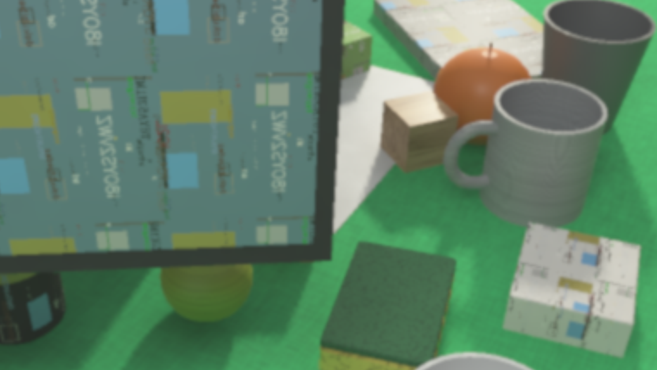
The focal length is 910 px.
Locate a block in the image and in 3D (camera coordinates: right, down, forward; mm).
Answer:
[417, 130], at (70, -43, 726)

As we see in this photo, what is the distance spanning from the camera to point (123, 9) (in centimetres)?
33.7

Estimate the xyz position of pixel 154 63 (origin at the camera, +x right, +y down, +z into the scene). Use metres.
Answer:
(-0.067, -0.047, 0.351)

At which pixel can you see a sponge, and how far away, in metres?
(388, 315), 0.563 metres

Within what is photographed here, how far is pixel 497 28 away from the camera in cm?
94.5

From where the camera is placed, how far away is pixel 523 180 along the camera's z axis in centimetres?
67.3

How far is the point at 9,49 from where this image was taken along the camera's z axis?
0.340 metres

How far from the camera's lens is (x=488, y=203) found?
70.7 centimetres

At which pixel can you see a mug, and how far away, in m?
(535, 158), 0.659 m

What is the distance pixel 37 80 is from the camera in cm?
34.9

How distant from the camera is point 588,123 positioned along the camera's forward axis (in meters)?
0.701

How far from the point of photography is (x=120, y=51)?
1.135 ft
